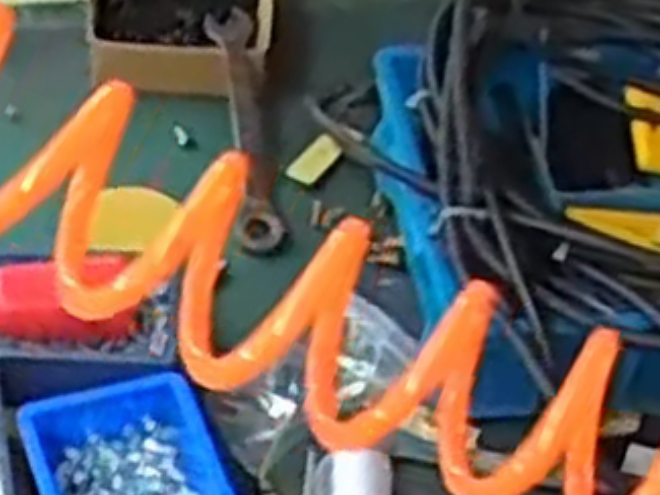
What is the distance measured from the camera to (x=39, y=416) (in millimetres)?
808

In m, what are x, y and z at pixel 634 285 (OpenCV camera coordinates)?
(0.183, 0.023, 0.895)

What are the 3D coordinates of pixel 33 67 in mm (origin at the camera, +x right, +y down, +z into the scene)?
(-225, -137, 1105)

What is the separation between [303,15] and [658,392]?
1.687ft

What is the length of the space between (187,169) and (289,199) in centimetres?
9.2

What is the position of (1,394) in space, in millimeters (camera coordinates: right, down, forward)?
(-189, 85, 832)

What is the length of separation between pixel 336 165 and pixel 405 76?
0.278 ft

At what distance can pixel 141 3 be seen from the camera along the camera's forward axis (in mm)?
1175

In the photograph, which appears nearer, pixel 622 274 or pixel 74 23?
pixel 622 274

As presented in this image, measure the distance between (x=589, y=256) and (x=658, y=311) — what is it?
0.183 feet

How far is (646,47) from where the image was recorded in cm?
107.1

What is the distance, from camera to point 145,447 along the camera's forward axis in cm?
83.4

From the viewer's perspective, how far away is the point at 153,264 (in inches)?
15.67

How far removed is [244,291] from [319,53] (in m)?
0.314

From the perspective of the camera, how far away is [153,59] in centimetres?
109.8

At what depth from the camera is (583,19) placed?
106.8 cm

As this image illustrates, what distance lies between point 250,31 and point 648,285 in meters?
0.378

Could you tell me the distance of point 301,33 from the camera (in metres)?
1.236

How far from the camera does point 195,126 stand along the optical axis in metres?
1.079
